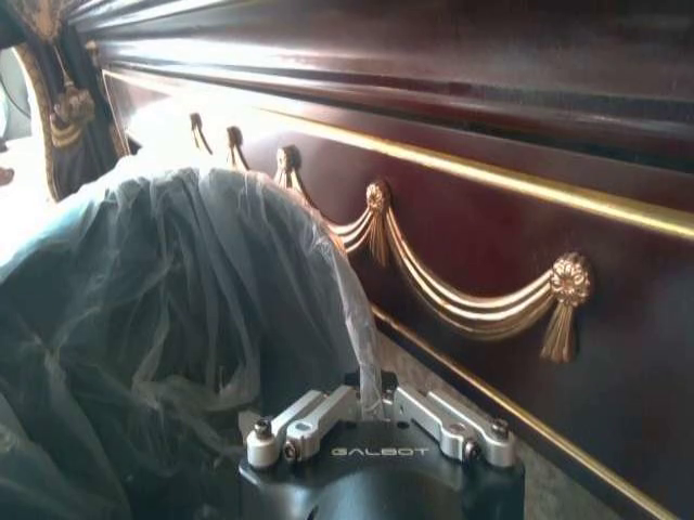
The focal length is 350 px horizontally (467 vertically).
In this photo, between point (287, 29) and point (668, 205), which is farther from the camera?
point (287, 29)

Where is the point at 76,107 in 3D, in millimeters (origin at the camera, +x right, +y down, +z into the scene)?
(-851, -374, 1094)

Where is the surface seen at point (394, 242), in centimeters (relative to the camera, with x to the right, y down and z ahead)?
(2.8, -1.2, 22.6)

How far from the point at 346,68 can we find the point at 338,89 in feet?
0.046

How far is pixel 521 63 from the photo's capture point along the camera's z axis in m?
0.140

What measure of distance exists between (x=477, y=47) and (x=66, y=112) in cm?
136.0

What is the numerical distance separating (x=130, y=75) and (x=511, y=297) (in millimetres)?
731

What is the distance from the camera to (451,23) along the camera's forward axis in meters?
0.154

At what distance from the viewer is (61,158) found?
1146 millimetres

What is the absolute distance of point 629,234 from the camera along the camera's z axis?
129 millimetres

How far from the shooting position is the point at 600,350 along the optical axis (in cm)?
14.8

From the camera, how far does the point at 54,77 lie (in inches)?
42.26

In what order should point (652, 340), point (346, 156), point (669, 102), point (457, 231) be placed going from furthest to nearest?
point (346, 156), point (457, 231), point (652, 340), point (669, 102)

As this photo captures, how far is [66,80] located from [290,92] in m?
1.200

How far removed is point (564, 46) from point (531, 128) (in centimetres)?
2.5

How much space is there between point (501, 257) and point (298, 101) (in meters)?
0.173

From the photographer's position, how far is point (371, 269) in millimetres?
252

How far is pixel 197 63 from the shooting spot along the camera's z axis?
38.8 centimetres

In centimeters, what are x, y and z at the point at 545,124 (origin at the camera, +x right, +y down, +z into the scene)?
(7.8, -4.3, 14.0)

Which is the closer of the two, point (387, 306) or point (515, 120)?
point (515, 120)

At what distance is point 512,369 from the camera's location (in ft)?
0.603

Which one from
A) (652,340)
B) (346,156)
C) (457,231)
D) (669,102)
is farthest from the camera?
(346,156)

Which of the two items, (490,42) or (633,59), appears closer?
(633,59)
